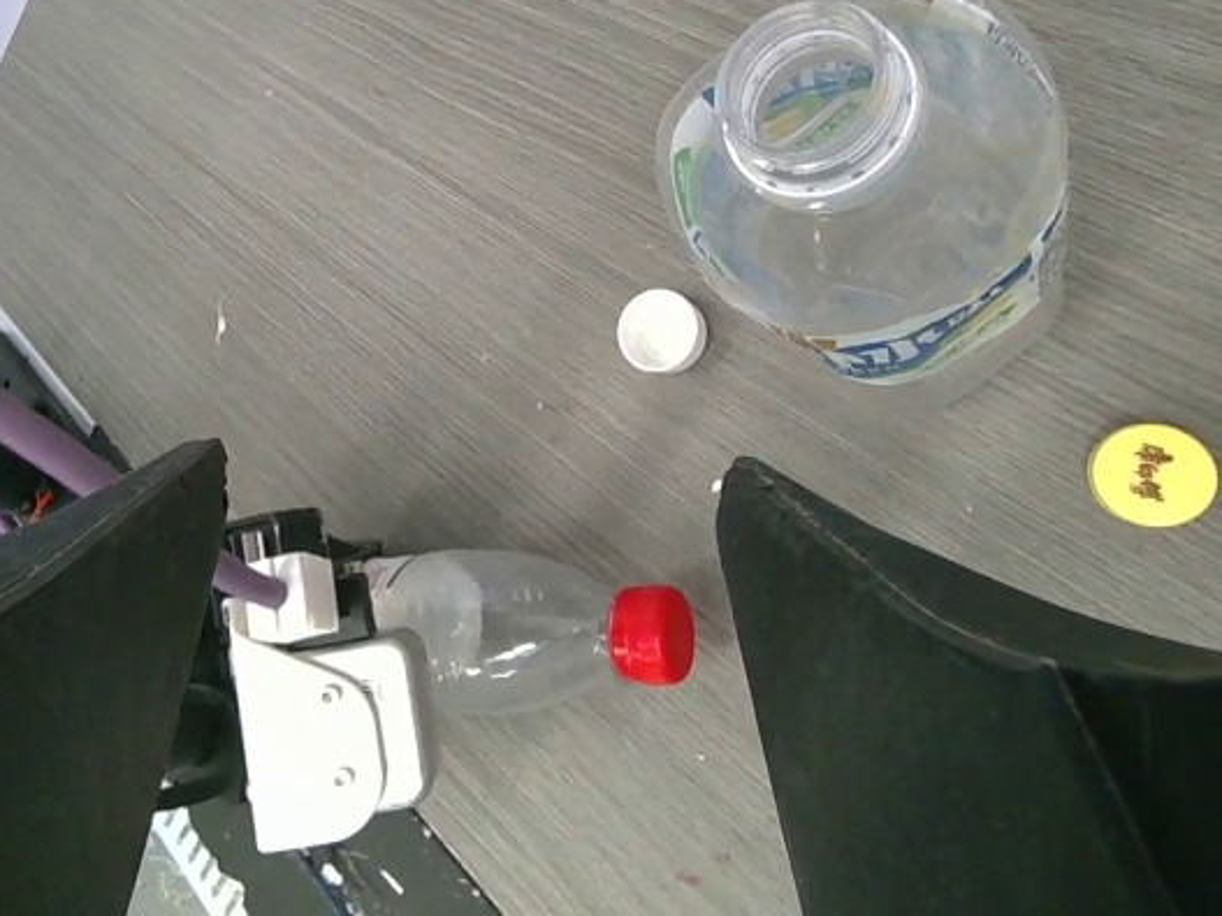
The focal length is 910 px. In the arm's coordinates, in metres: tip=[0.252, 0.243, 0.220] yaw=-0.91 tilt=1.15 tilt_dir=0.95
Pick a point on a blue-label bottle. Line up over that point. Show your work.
Blue-label bottle: pixel (900, 198)
Going straight down, the gripper lands at: (785, 503)
Error right in the picture ≈ 0.064 m
Error up in the picture ≈ 0.045 m
Picture right, in the arm's axes = (cos(yaw), sin(yaw)) = (cos(-0.91), sin(-0.91)) = (0.614, -0.790)
Picture up, in the arm's axes = (-sin(yaw), cos(yaw)) = (0.790, 0.614)
Move = error right · picture right + error up · picture up = 0.064 · (0.614, -0.790) + 0.045 · (0.790, 0.614) = (0.075, -0.023) m
Goal = tip + move = (0.252, 0.243) + (0.075, -0.023) = (0.327, 0.220) m
Length of the move = √(0.075² + (-0.023)²) = 0.078 m
Already lined up (within 0.02 m)? 0.078 ≥ 0.02, so no
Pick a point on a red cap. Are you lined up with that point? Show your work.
Red cap: pixel (652, 634)
Going straight down, the gripper lands at: (785, 503)
Error right in the picture ≈ -0.033 m
Error up in the picture ≈ -0.042 m
Picture right, in the arm's axes = (cos(yaw), sin(yaw)) = (cos(-0.91), sin(-0.91)) = (0.614, -0.790)
Picture up, in the arm's axes = (-sin(yaw), cos(yaw)) = (0.790, 0.614)
Move = error right · picture right + error up · picture up = -0.033 · (0.614, -0.790) + (-0.042) · (0.790, 0.614) = (-0.053, 0.000) m
Goal = tip + move = (0.252, 0.243) + (-0.053, 0.000) = (0.199, 0.243) m
Length of the move = √((-0.053)² + 0.000²) = 0.053 m
Lined up (within 0.02 m)? 0.053 ≥ 0.02, so no
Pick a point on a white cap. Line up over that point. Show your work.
White cap: pixel (659, 335)
Going straight down, the gripper lands at: (785, 503)
Error right in the picture ≈ -0.040 m
Error up in the picture ≈ 0.061 m
Picture right, in the arm's axes = (cos(yaw), sin(yaw)) = (cos(-0.91), sin(-0.91)) = (0.614, -0.790)
Picture up, in the arm's axes = (-sin(yaw), cos(yaw)) = (0.790, 0.614)
Move = error right · picture right + error up · picture up = -0.040 · (0.614, -0.790) + 0.061 · (0.790, 0.614) = (0.024, 0.069) m
Goal = tip + move = (0.252, 0.243) + (0.024, 0.069) = (0.276, 0.312) m
Length of the move = √(0.024² + 0.069²) = 0.073 m
Already lined up (within 0.02 m)? 0.073 ≥ 0.02, so no
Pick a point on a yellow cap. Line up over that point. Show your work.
Yellow cap: pixel (1153, 471)
Going straight down, the gripper lands at: (785, 503)
Error right in the picture ≈ 0.106 m
Error up in the picture ≈ 0.008 m
Picture right, in the arm's axes = (cos(yaw), sin(yaw)) = (cos(-0.91), sin(-0.91)) = (0.614, -0.790)
Picture up, in the arm's axes = (-sin(yaw), cos(yaw)) = (0.790, 0.614)
Move = error right · picture right + error up · picture up = 0.106 · (0.614, -0.790) + 0.008 · (0.790, 0.614) = (0.071, -0.079) m
Goal = tip + move = (0.252, 0.243) + (0.071, -0.079) = (0.323, 0.164) m
Length of the move = √(0.071² + (-0.079)²) = 0.106 m
Already lined up (within 0.02 m)? 0.106 ≥ 0.02, so no
